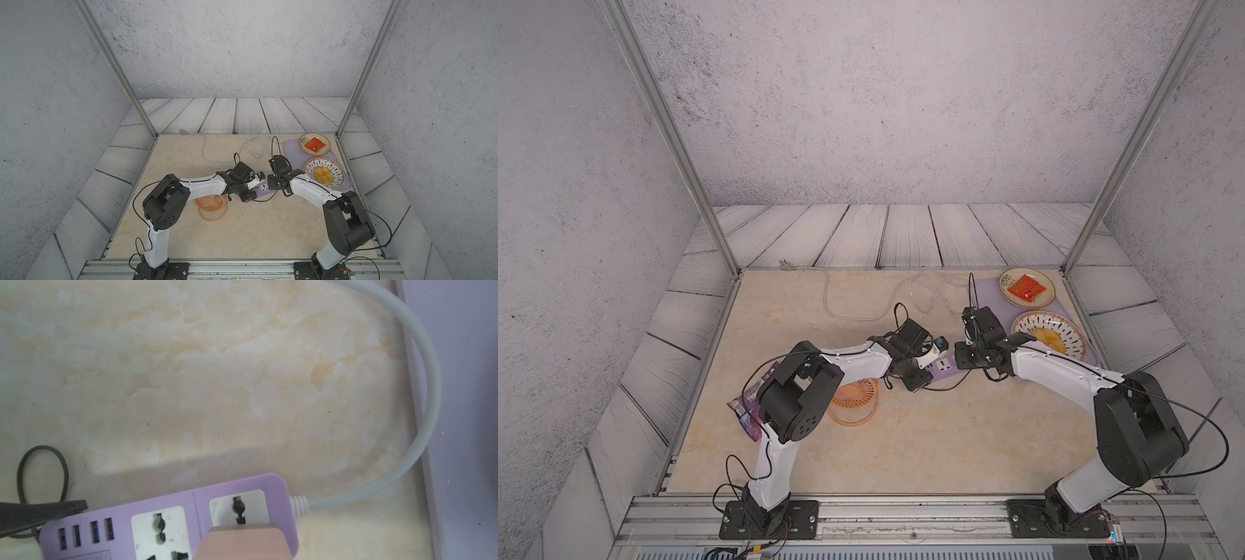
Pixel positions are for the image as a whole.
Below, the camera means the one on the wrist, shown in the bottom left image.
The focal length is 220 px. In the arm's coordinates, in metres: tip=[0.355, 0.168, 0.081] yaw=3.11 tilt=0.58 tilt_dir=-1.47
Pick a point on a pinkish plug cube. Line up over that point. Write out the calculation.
Pinkish plug cube: pixel (242, 558)
Where the gripper would land: (243, 558)
Gap right in the picture ≈ 0.001 m
Gap up in the picture ≈ 0.007 m
Picture right, in the arm's axes = (cos(yaw), sin(yaw)) = (cos(3.11), sin(3.11)) = (-1.000, 0.032)
Picture up, in the arm's axes = (-sin(yaw), cos(yaw)) = (-0.032, -1.000)
Move = gap right × picture right + gap up × picture up = 0.001 × (-1.000, 0.032) + 0.007 × (-0.032, -1.000) = (-0.001, -0.007) m
New position = tip + move = (0.355, 0.168) + (-0.001, -0.007) = (0.354, 0.161) m
Distance to move = √((-0.001)² + (-0.007)²) = 0.007 m
Already lined up (within 0.02 m)? 0.007 < 0.02, so yes
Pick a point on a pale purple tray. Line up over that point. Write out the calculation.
Pale purple tray: pixel (480, 363)
Where the gripper would land: (243, 558)
Gap right in the picture ≈ 0.158 m
Gap up in the picture ≈ 0.102 m
Picture right, in the arm's axes = (cos(yaw), sin(yaw)) = (cos(3.11), sin(3.11)) = (-1.000, 0.032)
Picture up, in the arm's axes = (-sin(yaw), cos(yaw)) = (-0.032, -1.000)
Move = gap right × picture right + gap up × picture up = 0.158 × (-1.000, 0.032) + 0.102 × (-0.032, -1.000) = (-0.161, -0.097) m
New position = tip + move = (0.355, 0.168) + (-0.161, -0.097) = (0.194, 0.071) m
Distance to move = √((-0.161)² + (-0.097)²) = 0.188 m
Already lined up (within 0.02 m)? 0.188 ≥ 0.02, so no
